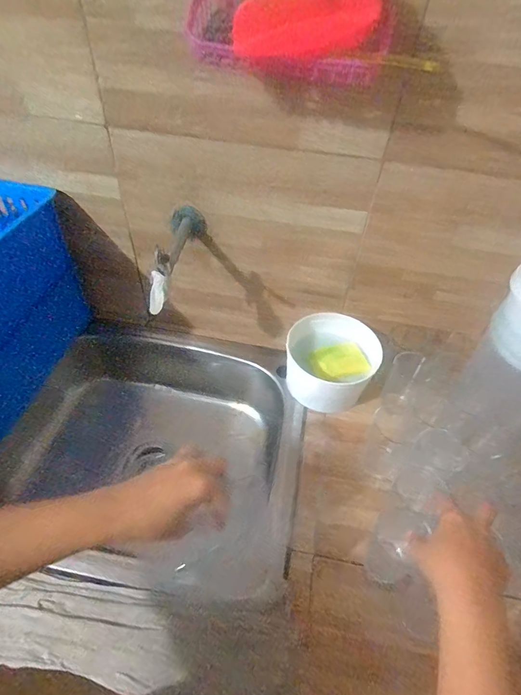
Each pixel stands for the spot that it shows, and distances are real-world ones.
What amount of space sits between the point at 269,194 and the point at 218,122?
0.394ft

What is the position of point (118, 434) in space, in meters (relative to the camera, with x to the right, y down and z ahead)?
(-0.321, 0.195, 0.864)

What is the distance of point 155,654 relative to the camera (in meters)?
0.47

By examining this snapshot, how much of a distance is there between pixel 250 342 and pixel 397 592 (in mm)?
520

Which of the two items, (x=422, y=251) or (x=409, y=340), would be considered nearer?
(x=422, y=251)

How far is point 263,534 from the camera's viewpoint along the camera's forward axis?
570 mm

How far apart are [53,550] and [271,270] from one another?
0.52 meters

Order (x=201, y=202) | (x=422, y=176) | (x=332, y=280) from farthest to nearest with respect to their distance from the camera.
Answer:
(x=332, y=280), (x=201, y=202), (x=422, y=176)

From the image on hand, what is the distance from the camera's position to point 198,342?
34.57 inches

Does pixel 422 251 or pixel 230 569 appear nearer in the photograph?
pixel 230 569

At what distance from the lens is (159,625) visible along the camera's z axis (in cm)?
49.4

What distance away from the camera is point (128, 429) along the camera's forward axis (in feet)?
2.86

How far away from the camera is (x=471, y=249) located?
0.60 m

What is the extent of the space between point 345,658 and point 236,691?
138mm

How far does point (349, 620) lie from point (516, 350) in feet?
1.44

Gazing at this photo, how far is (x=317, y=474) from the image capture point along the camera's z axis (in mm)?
627

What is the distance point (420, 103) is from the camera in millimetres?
475

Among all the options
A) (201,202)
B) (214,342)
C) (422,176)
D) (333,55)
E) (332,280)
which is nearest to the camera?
(333,55)

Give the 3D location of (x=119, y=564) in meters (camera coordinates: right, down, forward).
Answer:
(-0.198, 0.303, 0.536)

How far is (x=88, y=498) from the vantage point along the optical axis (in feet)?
1.17

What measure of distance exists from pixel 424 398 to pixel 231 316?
40.8 centimetres

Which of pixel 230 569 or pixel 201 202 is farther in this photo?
pixel 201 202

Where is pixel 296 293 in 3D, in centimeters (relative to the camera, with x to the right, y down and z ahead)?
(6.9, -10.2, 72.6)
